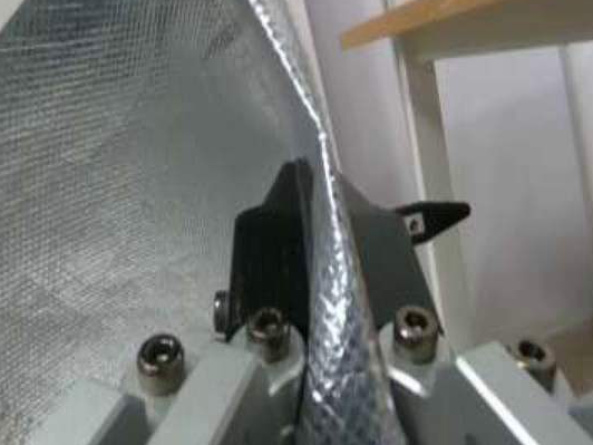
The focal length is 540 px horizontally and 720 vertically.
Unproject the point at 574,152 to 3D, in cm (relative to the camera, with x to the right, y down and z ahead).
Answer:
(68.4, -13.2, 136.8)

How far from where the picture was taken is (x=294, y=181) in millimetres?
132

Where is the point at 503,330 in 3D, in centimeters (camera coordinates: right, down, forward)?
(52.4, 20.5, 142.6)

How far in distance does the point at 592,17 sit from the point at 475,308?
1042 millimetres

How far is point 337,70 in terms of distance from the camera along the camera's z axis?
1.265 metres

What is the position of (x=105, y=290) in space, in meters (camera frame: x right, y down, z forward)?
(-0.060, 0.016, 0.166)

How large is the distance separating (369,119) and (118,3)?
1175 mm

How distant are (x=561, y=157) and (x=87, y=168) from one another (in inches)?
55.32

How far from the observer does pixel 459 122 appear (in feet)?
4.298

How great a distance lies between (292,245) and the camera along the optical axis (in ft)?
0.389

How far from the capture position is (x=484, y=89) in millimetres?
1307

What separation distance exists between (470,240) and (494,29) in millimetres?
844

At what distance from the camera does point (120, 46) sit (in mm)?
151

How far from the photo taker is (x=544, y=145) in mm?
1353

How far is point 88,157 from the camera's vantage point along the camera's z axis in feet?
0.517

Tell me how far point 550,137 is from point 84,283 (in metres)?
1.381

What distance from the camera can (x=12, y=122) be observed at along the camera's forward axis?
15.0 centimetres

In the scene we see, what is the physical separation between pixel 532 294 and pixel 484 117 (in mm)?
368
